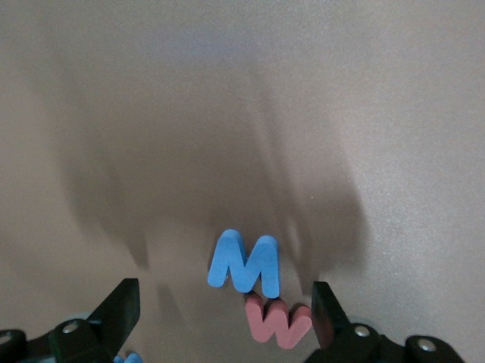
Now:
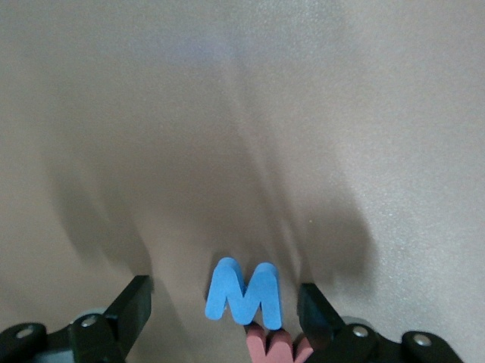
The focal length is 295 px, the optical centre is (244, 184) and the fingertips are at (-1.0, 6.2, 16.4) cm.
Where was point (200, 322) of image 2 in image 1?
[202, 290]
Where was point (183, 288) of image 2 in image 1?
[186, 258]
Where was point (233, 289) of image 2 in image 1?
[235, 259]
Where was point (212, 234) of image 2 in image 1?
[217, 207]
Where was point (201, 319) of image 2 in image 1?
[203, 287]
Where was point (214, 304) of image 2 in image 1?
[217, 272]
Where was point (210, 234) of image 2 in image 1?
[214, 208]
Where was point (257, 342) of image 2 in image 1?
[255, 310]
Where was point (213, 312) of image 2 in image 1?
[215, 280]
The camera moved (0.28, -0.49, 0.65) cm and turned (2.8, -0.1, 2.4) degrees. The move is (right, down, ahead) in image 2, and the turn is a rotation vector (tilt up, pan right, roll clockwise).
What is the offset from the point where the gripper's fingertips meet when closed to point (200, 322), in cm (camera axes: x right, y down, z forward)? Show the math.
Match in image 1: (202, 290)
Lens distortion: small
Without the rotation = (202, 290) rotated by (-2.8, 0.1, -2.4) degrees = (207, 308)
Shift in y = 308 − 322 = -14 px
Pixels from centre = 308 − 184 = 124 px
Depth = (focal length × move down − pixels from centre × move ahead) / shift = (295 × (-0.49) − 124 × 0.65) / (-14) = (-144.55 − 80.6) / (-14) = -225.15 / (-14) = 16.1 cm
Right of the camera = (x − centre x) × depth / focal length = (200 − 244) × 16.1 / 295 = -2.4 cm
Down from the camera = (y − centre y) × depth / focal length = (322 − 184) × 16.1 / 295 = 7.5 cm
Offset = (right, down, depth) − fingertips = (-2.4, 7.5, 16.1) − (-1.0, 6.2, 16.4) = (-1.4, 1.3, -0.3) cm
Between the fingers? maybe
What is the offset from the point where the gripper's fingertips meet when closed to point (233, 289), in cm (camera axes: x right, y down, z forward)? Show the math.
Match in image 1: (235, 259)
Lens distortion: small
Without the rotation = (235, 259) rotated by (-2.8, 0.1, -2.4) degrees = (239, 275)
Shift in y = 275 − 289 = -14 px
Pixels from centre = 275 − 184 = 91 px
Depth = (focal length × move down − pixels from centre × move ahead) / shift = (295 × (-0.49) − 91 × 0.65) / (-14) = (-144.55 − 59.15) / (-14) = -203.7 / (-14) = 14.5 cm
Right of the camera = (x − centre x) × depth / focal length = (233 − 244) × 14.5 / 295 = -0.5 cm
Down from the camera = (y − centre y) × depth / focal length = (289 − 184) × 14.5 / 295 = 5.2 cm
Offset = (right, down, depth) − fingertips = (-0.5, 5.2, 14.5) − (-1.0, 6.2, 16.4) = (0.5, -1.0, -1.9) cm
Between the fingers? maybe
